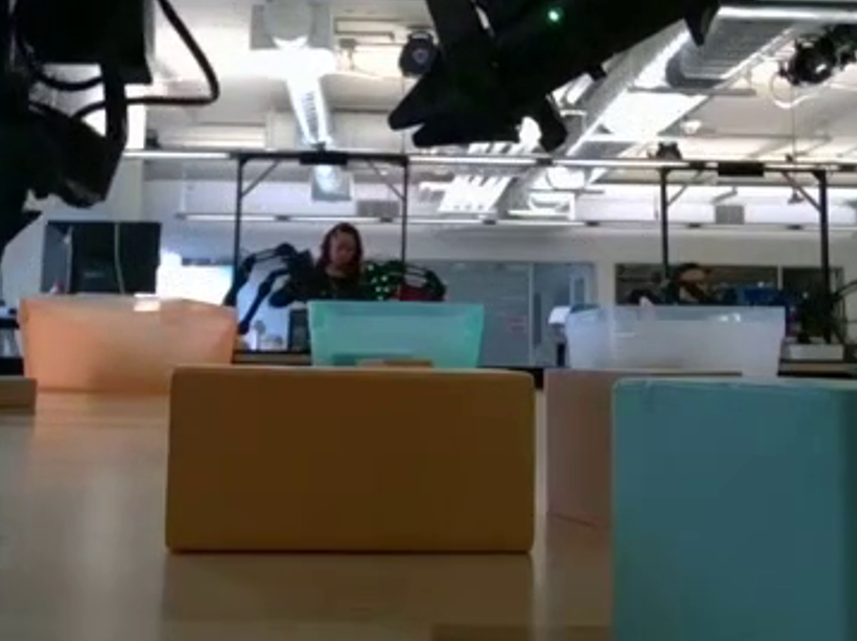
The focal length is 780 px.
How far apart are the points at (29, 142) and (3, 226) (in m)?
0.06
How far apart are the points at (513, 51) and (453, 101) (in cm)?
5.1
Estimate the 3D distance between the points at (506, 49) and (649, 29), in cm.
9.1
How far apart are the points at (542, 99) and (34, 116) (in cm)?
32.7
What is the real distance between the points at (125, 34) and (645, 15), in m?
0.31
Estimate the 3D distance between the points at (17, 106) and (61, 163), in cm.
7.8
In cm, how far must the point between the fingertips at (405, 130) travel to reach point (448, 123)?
3.3
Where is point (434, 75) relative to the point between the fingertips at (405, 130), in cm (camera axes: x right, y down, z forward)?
1.8, -3.1, -4.2
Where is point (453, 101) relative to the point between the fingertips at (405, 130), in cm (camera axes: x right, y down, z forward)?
3.0, -0.8, -6.3
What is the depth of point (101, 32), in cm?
41.3
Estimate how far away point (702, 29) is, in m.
0.48
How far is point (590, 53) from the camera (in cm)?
50.9
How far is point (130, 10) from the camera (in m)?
0.41
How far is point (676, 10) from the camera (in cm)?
49.1
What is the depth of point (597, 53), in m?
0.51
